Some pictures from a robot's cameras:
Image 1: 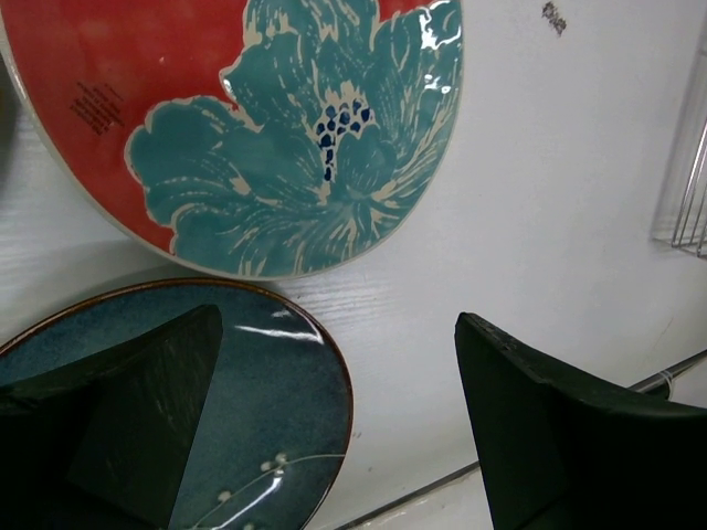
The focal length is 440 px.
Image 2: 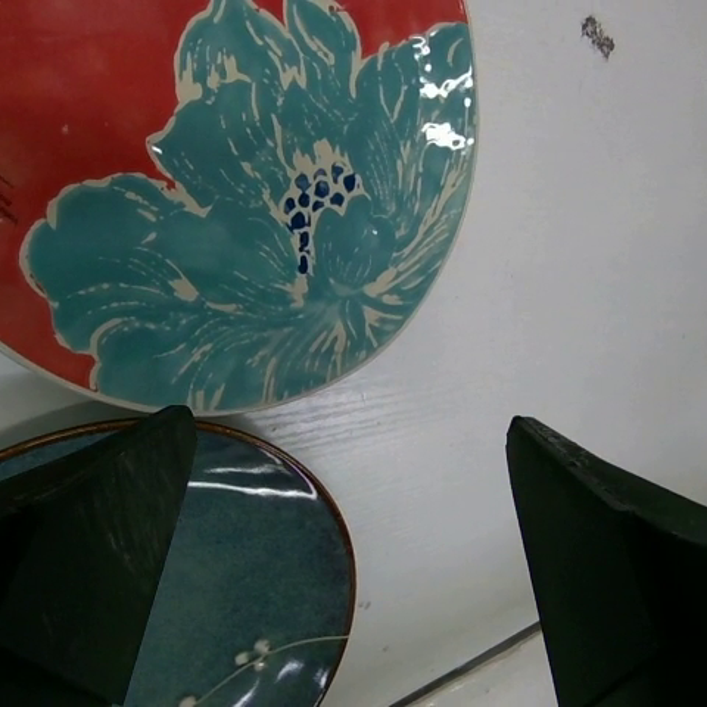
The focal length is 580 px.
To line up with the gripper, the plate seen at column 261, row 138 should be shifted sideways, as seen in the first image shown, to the right.
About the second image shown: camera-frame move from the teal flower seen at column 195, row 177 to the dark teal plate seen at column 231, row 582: 1 millimeter right, 166 millimeters down and 52 millimeters forward
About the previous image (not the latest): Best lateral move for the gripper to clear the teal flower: right.
